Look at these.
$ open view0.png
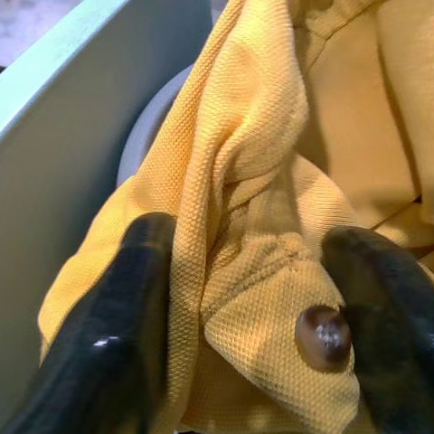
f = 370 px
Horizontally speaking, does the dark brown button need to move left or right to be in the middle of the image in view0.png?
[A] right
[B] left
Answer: B
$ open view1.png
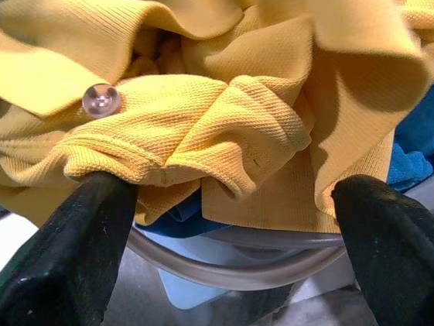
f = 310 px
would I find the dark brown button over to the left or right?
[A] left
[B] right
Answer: A
